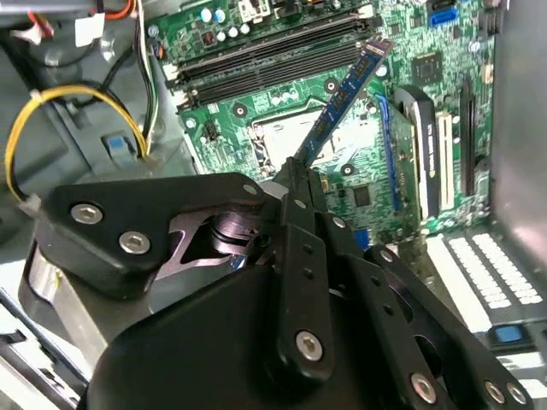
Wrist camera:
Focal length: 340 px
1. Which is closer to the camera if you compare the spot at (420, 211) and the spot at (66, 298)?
the spot at (66, 298)
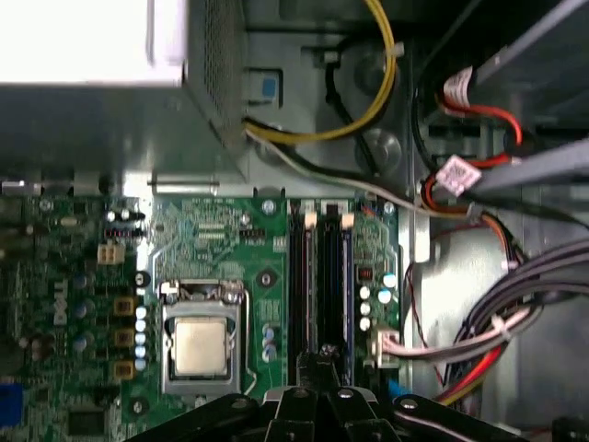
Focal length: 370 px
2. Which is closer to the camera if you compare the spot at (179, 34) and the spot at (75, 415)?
the spot at (179, 34)
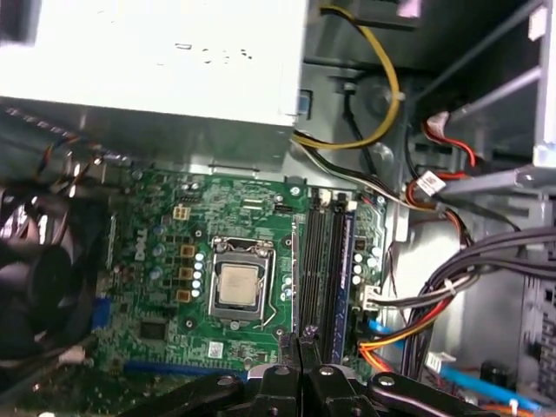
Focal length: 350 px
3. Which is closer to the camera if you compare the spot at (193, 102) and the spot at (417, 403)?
the spot at (417, 403)
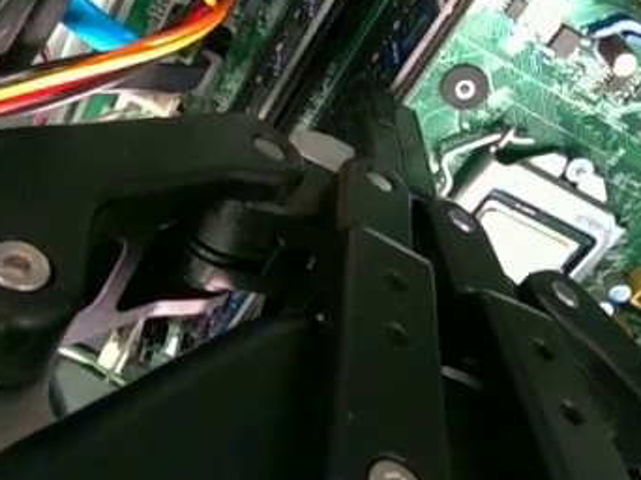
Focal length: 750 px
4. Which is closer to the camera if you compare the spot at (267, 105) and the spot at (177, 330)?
the spot at (267, 105)
